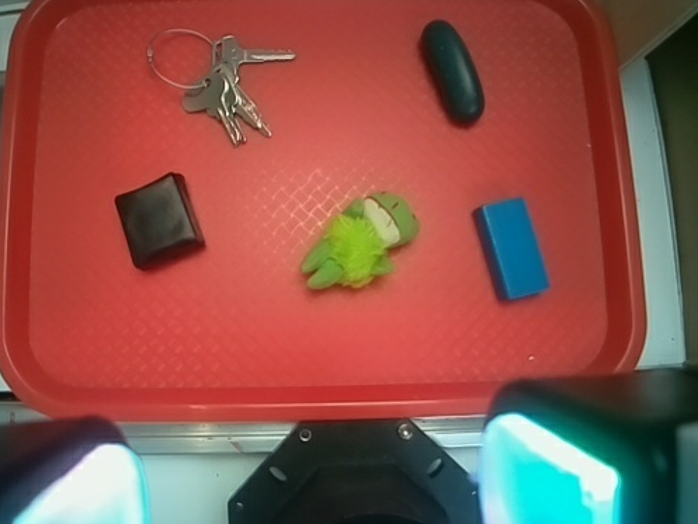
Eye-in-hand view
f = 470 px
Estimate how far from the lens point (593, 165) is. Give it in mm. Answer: The camera is 317 millimeters from point (593, 165).
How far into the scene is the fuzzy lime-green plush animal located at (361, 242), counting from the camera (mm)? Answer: I'd estimate 263 millimeters.
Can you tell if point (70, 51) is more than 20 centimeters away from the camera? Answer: Yes
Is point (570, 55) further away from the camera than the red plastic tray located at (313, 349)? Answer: Yes
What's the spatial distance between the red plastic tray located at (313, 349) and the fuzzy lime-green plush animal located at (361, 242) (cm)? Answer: Approximately 7.3 centimeters.
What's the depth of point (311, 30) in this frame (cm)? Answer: The depth is 31.2 centimeters.
